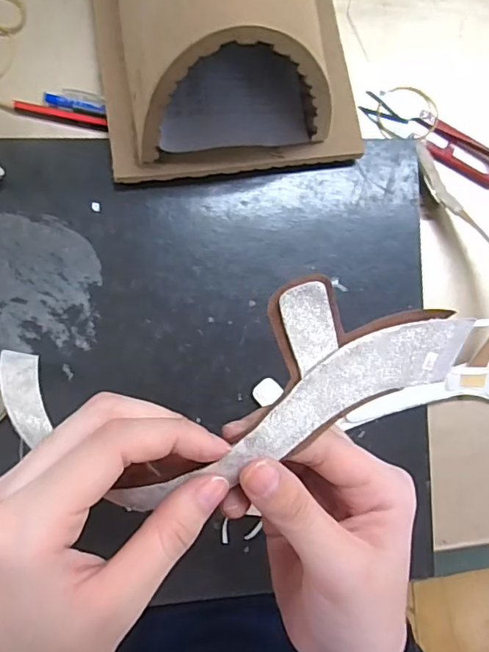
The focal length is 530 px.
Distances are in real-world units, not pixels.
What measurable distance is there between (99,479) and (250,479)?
0.178 ft

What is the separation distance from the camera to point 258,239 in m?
0.35

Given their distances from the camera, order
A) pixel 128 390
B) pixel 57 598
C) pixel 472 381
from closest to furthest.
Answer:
pixel 57 598 → pixel 128 390 → pixel 472 381

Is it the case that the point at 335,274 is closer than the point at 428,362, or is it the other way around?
the point at 428,362

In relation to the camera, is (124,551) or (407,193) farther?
(407,193)

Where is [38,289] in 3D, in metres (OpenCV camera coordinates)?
(-0.129, -0.023, 0.331)

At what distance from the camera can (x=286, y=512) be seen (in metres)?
0.20

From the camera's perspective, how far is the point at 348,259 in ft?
1.17

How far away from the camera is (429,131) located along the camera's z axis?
0.39 metres

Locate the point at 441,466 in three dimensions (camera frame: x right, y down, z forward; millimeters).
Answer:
(144, 103, 381)

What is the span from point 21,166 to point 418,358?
0.881ft

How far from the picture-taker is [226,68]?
0.35 m

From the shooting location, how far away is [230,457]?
0.19m

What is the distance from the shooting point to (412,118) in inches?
15.28

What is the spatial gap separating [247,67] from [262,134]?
0.05m

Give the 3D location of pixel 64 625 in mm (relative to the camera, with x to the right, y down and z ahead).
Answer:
(-57, 95, 164)

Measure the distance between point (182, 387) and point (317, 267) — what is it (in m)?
0.12

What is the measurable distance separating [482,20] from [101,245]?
0.33 meters

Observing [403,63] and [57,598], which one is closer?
[57,598]

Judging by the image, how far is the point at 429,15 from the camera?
1.297ft

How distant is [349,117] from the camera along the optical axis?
354mm

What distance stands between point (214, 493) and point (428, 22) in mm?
378

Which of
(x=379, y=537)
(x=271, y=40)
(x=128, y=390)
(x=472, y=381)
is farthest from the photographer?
(x=472, y=381)
